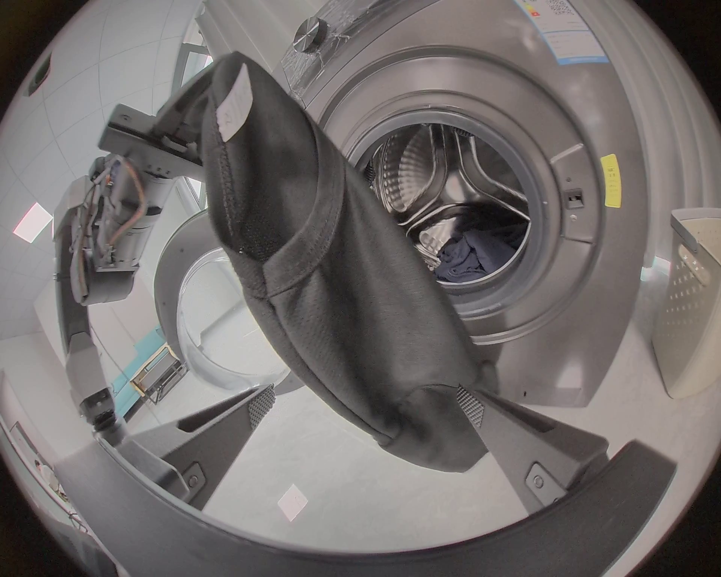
### Is the drum located at (420, 165) nearer than 90 cm to the camera or not?
Yes

### Estimate the camera's range to point (489, 167). Tell me briefly.
Approximately 35.7 cm.

### Out of point (394, 145) and point (444, 155), which is closer in? Tell me briefly.
Point (444, 155) is closer.

### How far does point (464, 193) lie from the point of view of this shot? Tell me briefly.
42.9 cm.

### Give me the range from the camera to point (317, 114). Tell me briefly.
Roughly 23.0 cm.

### What's the depth of point (519, 302) in this frame? Tell me briefly.
Close to 23.9 cm.

### Need depth of point (377, 461) from the camera. Tell me briefly.
Approximately 40.6 cm.

